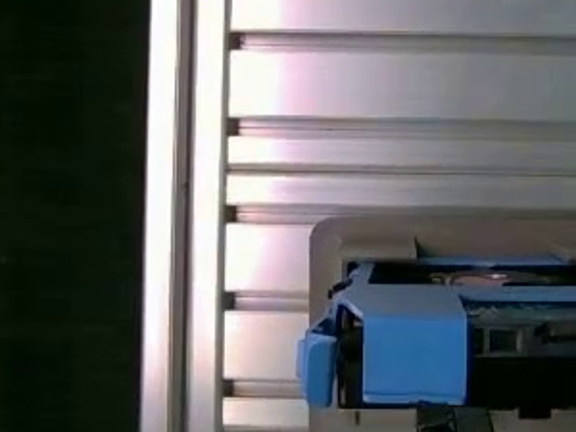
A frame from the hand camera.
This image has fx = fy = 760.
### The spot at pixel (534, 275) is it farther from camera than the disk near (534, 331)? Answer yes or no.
yes

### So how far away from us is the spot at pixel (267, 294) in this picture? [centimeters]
About 35.9 cm from the camera.

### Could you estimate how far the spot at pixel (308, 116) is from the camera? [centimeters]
Maybe 35.1 cm.

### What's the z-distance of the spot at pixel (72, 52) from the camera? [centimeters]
121.2 cm.

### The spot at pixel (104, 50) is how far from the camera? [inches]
47.4 in, roughly.

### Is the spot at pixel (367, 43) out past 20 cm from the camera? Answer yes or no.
yes

